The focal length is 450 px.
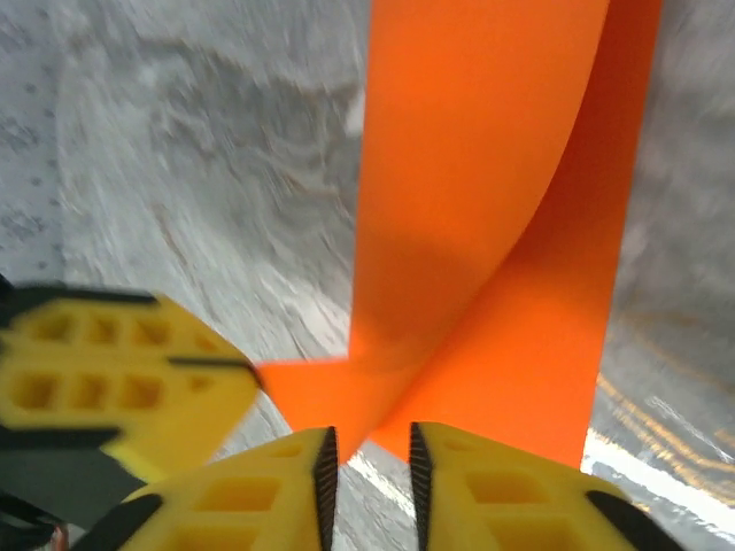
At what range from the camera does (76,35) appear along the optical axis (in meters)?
0.434

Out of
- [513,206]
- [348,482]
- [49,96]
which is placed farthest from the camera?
[49,96]

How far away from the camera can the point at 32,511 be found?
13.4 centimetres

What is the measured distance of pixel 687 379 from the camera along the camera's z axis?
105mm

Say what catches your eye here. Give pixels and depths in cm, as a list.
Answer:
- folded sheet [482,172]: 13.8 cm

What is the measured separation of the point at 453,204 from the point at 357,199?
4.6 centimetres

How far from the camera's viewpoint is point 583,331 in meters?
0.121

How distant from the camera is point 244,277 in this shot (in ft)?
0.817

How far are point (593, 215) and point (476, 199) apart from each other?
36 mm

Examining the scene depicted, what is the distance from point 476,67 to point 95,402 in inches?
5.65

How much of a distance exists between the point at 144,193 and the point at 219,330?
0.145 meters

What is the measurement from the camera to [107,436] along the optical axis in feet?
0.346

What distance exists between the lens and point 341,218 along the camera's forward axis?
0.186 metres

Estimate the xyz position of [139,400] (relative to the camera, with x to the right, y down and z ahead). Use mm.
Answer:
(-62, 34, 120)

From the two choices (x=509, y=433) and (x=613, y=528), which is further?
(x=509, y=433)

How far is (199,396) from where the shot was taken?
0.118 meters

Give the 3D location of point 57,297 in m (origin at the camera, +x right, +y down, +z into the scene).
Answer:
(-0.091, 0.006, 0.130)

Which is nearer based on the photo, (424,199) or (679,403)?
(679,403)
